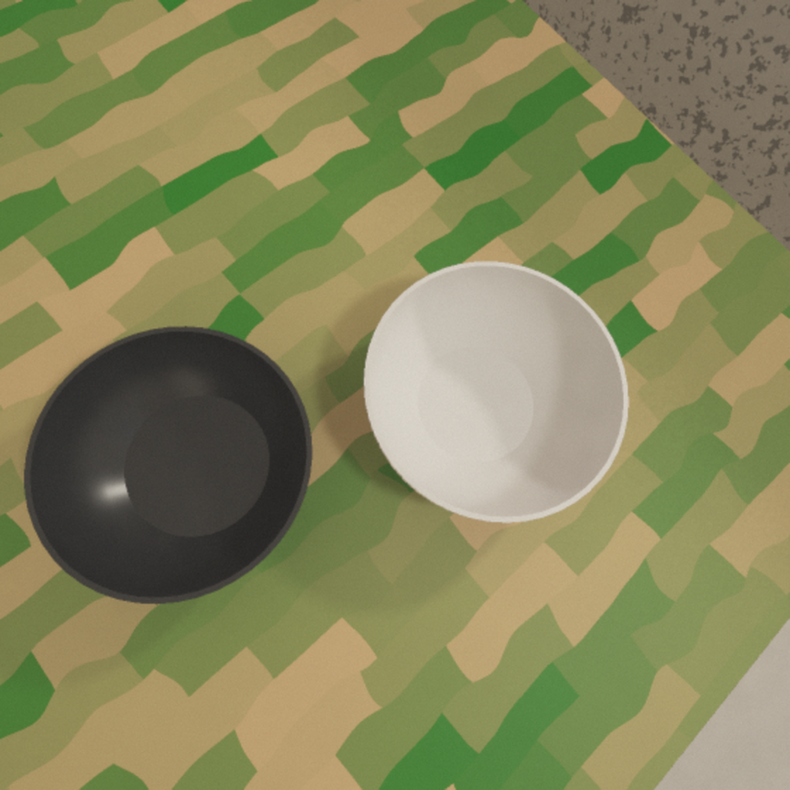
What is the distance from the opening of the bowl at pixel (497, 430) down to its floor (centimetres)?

5.1 cm.

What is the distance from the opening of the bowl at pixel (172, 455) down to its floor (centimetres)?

4.3 cm.

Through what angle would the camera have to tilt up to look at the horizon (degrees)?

75 degrees.

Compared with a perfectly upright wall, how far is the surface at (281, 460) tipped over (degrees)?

46 degrees.

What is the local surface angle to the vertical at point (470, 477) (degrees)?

55 degrees.

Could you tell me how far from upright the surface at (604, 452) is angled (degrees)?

7 degrees.

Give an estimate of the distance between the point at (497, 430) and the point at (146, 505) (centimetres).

22.3 cm.

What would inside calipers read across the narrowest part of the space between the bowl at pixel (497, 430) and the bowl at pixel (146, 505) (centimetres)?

3.2 cm.

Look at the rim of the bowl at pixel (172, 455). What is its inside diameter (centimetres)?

14.0 cm.

